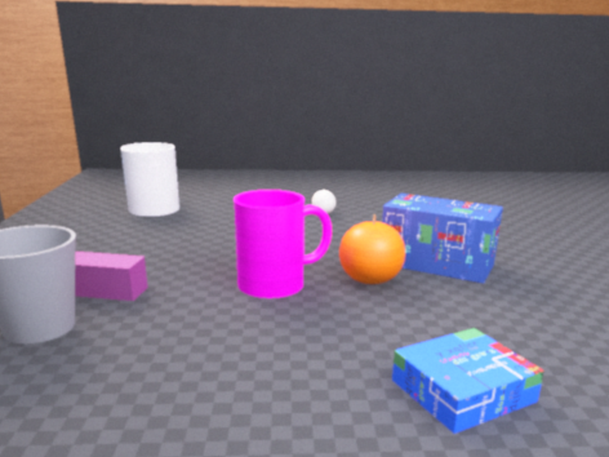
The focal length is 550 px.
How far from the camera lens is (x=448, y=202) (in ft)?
2.19

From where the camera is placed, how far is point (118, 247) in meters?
0.72

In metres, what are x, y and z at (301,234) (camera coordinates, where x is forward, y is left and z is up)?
(0.580, 0.003, -0.007)

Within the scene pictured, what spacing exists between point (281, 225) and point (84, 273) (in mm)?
209

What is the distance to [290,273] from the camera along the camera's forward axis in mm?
577

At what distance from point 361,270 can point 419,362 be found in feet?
0.63

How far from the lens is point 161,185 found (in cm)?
85.1

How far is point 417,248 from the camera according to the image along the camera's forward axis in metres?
0.64

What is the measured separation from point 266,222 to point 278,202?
0.228ft

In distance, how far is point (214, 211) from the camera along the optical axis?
88.7 cm

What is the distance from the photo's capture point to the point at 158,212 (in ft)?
2.82

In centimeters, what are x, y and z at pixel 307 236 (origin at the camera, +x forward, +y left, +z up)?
(77.0, -0.5, -1.2)

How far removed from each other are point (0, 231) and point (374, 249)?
0.36 m

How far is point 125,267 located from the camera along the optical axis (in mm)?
558
